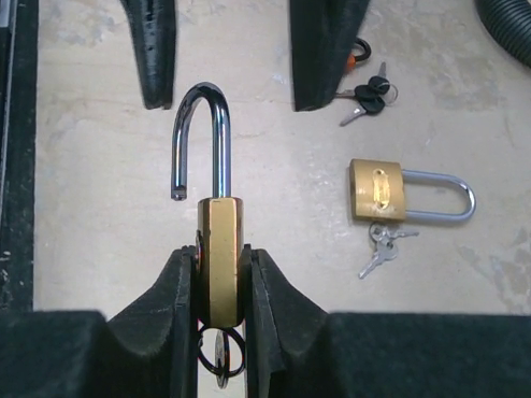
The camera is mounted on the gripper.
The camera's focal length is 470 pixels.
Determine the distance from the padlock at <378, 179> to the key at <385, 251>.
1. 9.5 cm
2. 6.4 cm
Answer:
2. 6.4 cm
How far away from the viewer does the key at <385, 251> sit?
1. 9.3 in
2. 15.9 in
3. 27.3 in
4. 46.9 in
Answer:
2. 15.9 in
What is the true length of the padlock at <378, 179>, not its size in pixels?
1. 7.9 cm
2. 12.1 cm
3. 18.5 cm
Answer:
2. 12.1 cm
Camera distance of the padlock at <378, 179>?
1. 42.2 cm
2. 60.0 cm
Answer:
1. 42.2 cm
